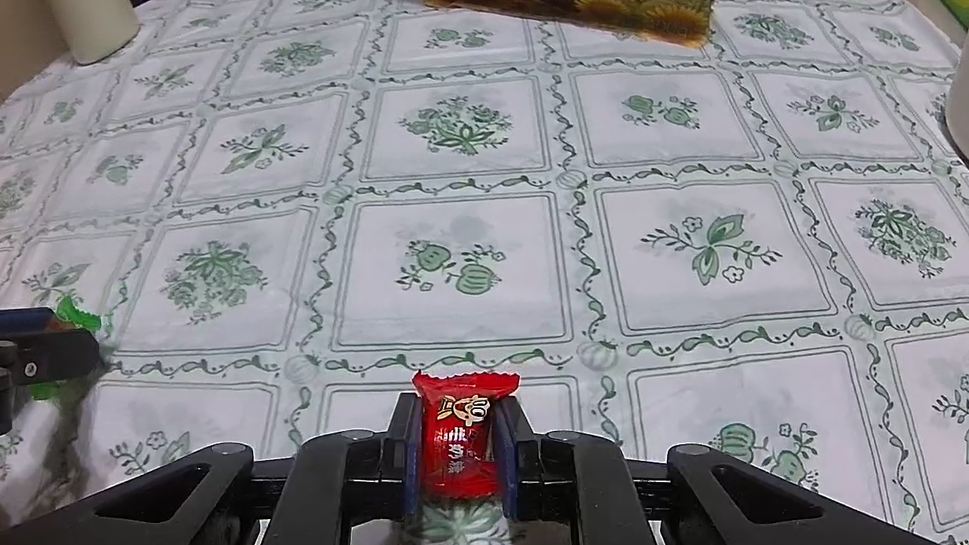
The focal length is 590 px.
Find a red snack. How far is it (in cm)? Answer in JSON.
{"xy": [456, 468], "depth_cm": 13.5}
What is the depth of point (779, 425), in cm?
16.4
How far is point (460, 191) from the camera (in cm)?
24.7
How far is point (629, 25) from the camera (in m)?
0.320
